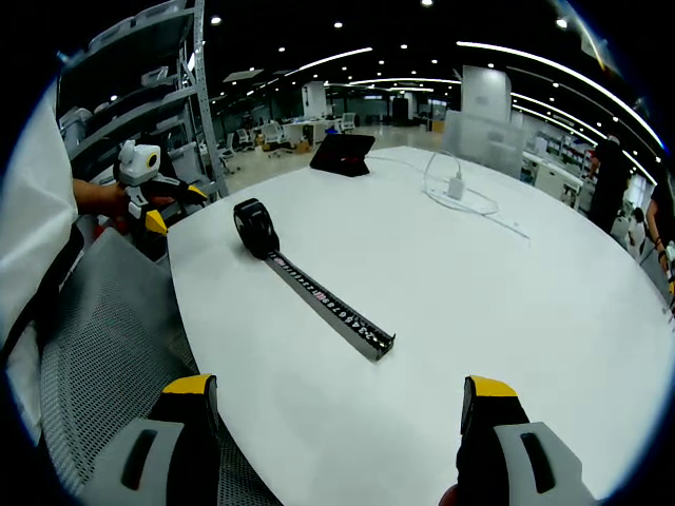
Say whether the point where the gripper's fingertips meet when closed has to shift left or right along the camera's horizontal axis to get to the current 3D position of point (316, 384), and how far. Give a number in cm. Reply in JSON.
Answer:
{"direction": "left", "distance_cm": 2.5}

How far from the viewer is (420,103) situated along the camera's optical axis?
461.6cm

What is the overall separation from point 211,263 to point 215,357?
0.192 m

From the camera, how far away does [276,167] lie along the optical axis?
3.073 metres

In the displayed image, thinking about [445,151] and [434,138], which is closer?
[445,151]

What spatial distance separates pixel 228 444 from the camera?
143 millimetres

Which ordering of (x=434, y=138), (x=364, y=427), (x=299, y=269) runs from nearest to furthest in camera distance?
1. (x=364, y=427)
2. (x=299, y=269)
3. (x=434, y=138)

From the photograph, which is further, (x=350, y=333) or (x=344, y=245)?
(x=344, y=245)

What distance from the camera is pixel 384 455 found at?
131mm

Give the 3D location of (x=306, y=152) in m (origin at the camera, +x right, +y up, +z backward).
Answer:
(-0.621, 2.132, -3.715)

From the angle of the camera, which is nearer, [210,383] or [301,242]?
[210,383]

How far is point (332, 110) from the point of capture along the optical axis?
4.790 metres

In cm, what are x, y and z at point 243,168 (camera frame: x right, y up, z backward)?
(-161.8, 166.2, -322.3)

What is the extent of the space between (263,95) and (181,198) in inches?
240.27

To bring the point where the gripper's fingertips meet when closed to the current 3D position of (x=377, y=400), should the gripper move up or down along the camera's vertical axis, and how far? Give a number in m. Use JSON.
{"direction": "down", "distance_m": 0.056}

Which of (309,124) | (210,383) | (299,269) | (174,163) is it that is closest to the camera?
(210,383)

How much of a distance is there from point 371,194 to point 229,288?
1.244 feet

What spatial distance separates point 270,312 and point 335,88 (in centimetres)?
652.9

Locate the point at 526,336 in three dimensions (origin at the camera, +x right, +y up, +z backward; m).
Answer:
(0.232, -0.086, -0.195)

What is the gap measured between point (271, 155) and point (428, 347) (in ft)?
14.223

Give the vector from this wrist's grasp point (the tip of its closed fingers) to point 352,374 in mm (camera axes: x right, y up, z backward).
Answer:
(8, -40, -68)

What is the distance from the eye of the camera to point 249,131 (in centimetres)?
398.4

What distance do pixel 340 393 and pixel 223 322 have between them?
6.53 inches

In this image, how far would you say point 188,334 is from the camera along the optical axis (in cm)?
22.8

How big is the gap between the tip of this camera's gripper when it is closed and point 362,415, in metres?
0.077

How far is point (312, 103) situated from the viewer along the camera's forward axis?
450.5 centimetres

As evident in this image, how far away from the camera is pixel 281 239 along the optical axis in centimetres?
37.5
